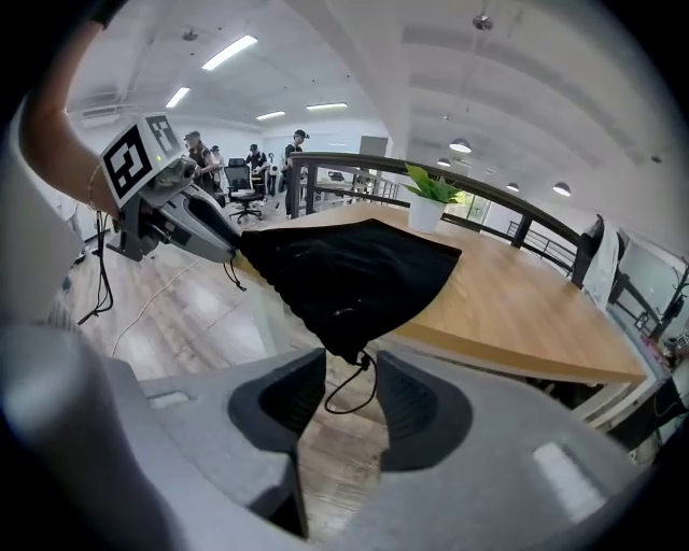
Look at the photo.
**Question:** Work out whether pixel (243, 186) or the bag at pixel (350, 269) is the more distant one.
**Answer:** Pixel (243, 186), I'd say.

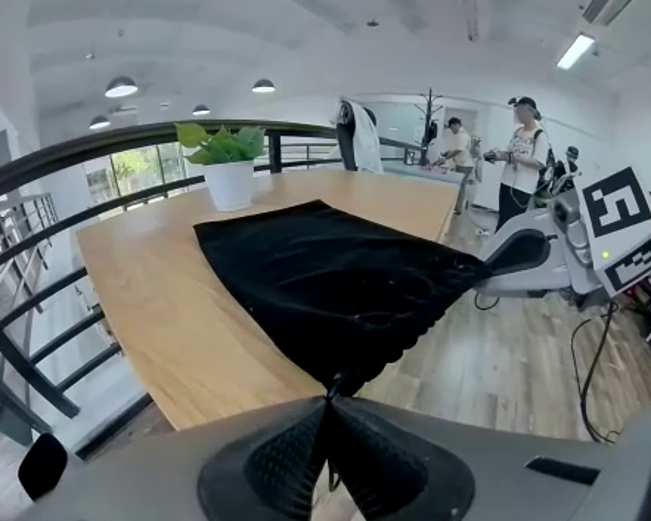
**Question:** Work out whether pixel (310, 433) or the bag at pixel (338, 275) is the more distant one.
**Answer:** The bag at pixel (338, 275), I'd say.

